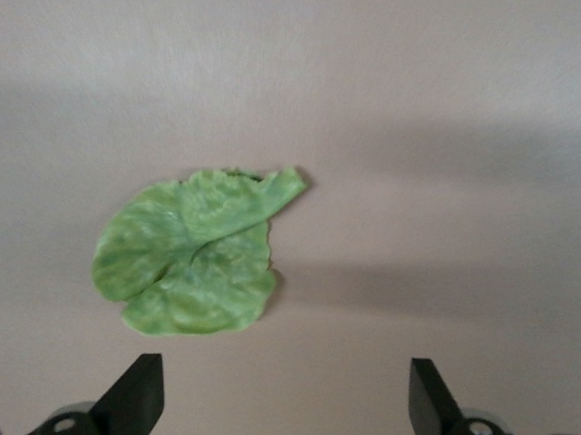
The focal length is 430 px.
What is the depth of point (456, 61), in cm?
22.7
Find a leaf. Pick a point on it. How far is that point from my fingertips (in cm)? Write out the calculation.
Where the fingertips would meet: pixel (287, 379), depth: about 16.4 cm
Leaf: pixel (175, 253), depth: about 26.1 cm
Ahead = object depth - fingertip depth = 26.1 - 16.4 = 9.7 cm
Right of the fingertips: about -7.5 cm
Down from the fingertips: about -4.1 cm
Distance = sqrt(ahead^2 + right^2 + down^2) = sqrt(9.7^2 + (-7.5)^2 + (-4.1)^2) = 12.9 cm
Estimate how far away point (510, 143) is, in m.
0.237
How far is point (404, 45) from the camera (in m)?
0.226
